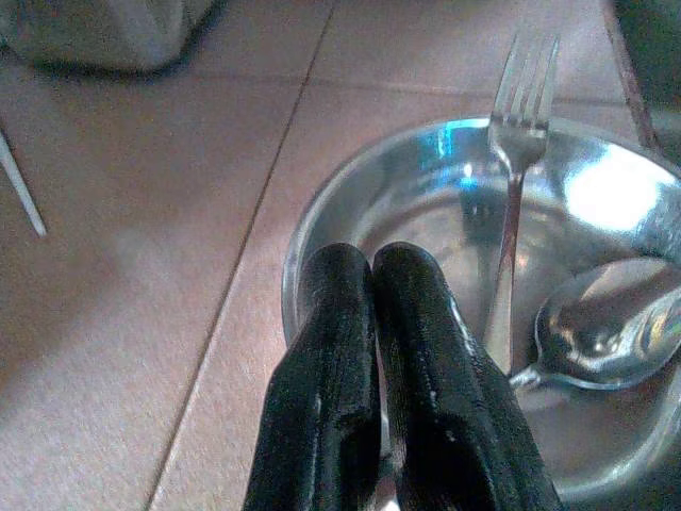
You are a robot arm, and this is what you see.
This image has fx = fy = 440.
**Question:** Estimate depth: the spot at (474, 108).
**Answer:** 23.8 centimetres.

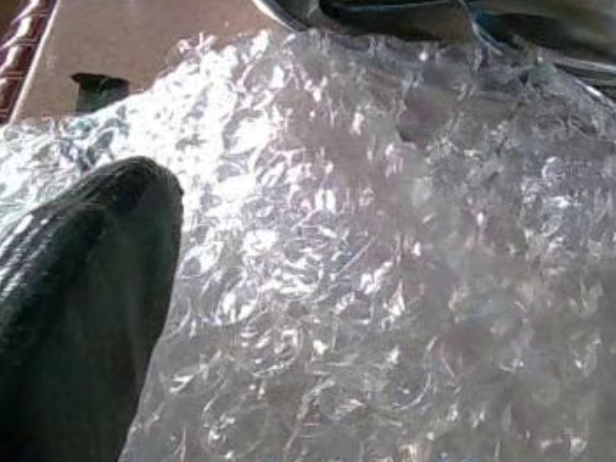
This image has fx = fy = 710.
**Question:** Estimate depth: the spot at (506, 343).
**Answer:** 10.7 centimetres.

